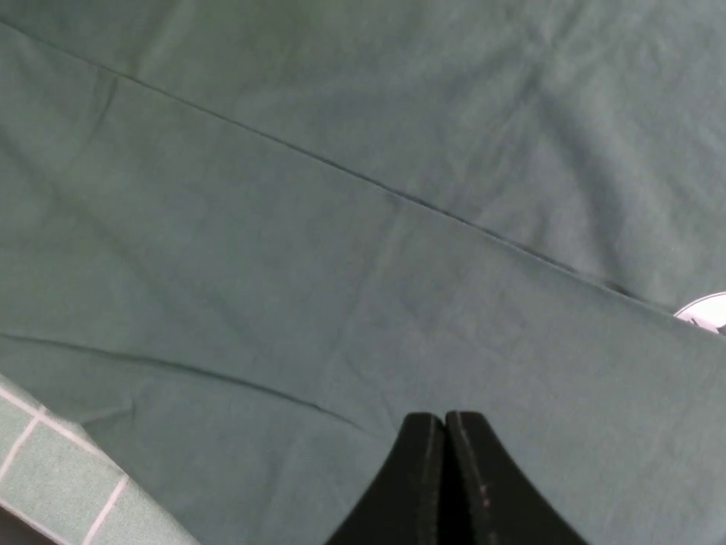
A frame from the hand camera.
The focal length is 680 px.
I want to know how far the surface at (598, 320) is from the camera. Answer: It's 11.5 in away.
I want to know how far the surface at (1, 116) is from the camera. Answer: It's 13.4 in away.
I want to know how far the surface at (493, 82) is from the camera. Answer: It's 12.4 in away.
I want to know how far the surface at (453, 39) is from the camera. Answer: It's 12.7 in away.
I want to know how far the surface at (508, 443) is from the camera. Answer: It's 11.4 in away.
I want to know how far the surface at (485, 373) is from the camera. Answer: It's 11.6 in away.
